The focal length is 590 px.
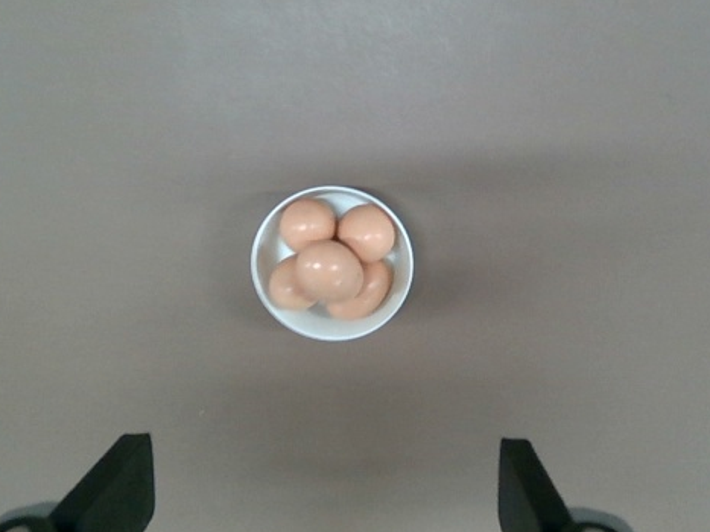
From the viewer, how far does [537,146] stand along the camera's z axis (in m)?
0.449

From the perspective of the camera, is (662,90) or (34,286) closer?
(662,90)

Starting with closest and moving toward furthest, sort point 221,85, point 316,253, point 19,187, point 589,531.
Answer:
point 589,531 → point 316,253 → point 221,85 → point 19,187

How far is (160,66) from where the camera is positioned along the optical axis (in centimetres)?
44.1

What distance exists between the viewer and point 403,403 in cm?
51.7

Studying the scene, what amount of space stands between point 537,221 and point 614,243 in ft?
0.219

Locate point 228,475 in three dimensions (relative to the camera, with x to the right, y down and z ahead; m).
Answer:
(-0.114, 0.189, 0.544)

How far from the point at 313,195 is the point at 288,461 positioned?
0.813ft

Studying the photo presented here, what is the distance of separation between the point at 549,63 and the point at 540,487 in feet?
1.248

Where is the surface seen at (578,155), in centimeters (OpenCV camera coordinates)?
(17.4, -8.6, 44.9)

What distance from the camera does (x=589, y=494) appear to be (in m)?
0.536

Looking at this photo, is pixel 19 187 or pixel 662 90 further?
pixel 19 187

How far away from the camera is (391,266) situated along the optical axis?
0.454 metres

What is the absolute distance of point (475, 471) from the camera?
21.01 inches

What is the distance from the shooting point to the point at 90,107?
452 mm

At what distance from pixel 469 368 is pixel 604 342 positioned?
0.380 feet

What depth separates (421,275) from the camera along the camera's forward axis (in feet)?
1.585

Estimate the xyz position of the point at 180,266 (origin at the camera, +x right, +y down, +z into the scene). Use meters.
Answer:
(-0.144, 0.000, 0.488)

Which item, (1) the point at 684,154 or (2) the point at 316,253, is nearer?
(2) the point at 316,253

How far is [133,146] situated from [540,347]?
37.0 cm

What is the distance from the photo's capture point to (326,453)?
534mm

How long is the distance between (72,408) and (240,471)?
159 mm

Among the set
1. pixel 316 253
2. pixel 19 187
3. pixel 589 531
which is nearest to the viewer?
pixel 589 531
